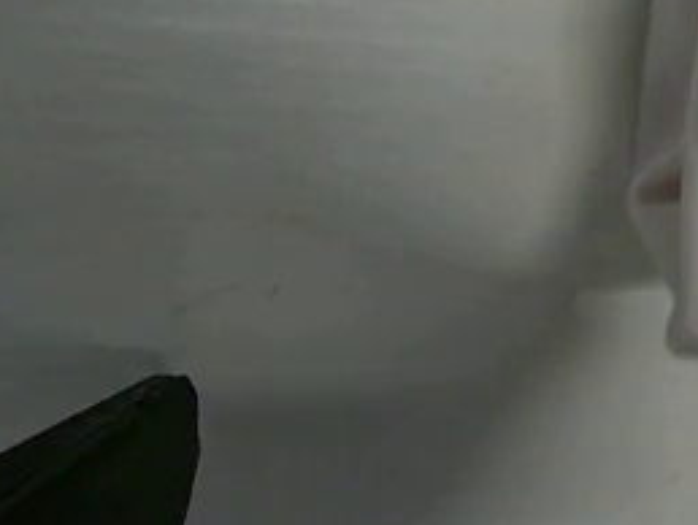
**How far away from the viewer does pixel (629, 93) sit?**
Maybe 158 mm.

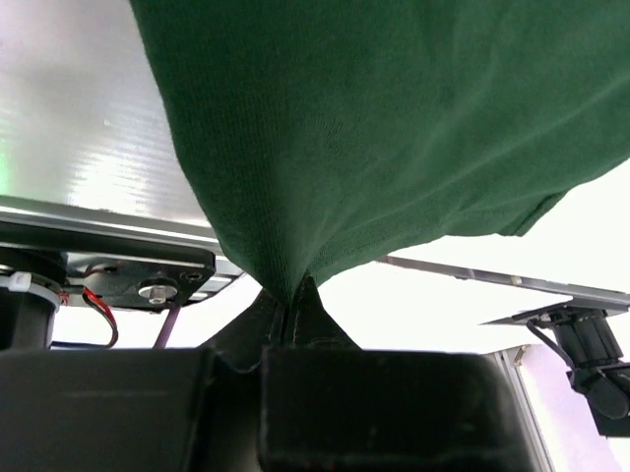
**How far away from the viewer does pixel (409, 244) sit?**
Maybe 198 mm.

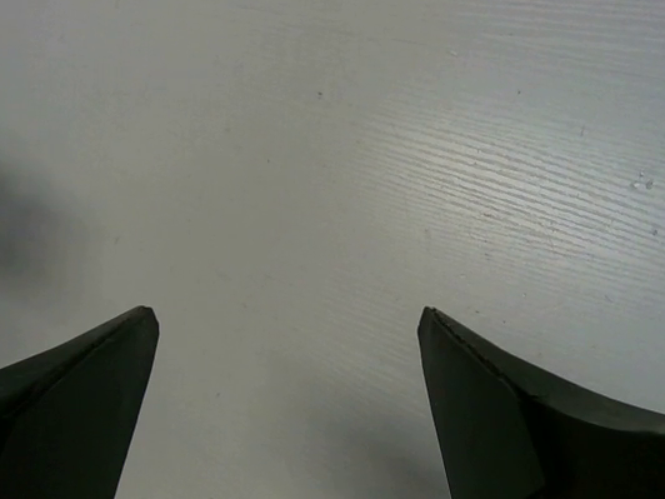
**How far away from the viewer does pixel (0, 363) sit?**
Maybe 406 mm.

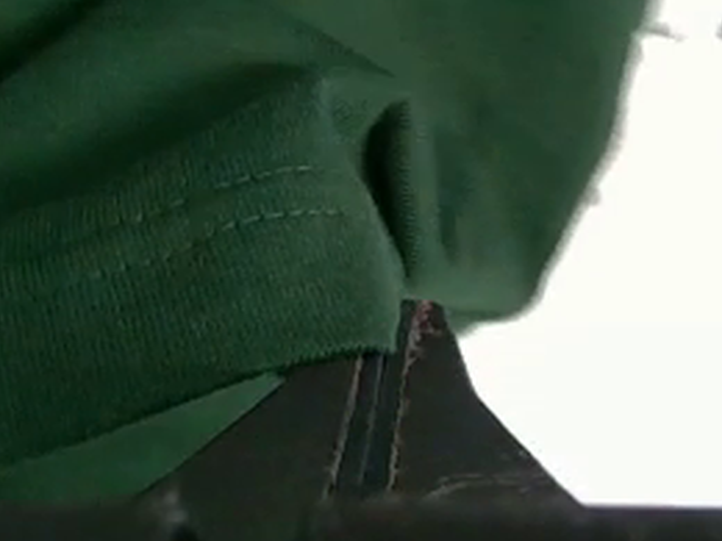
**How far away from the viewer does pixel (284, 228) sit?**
Maybe 138 mm.

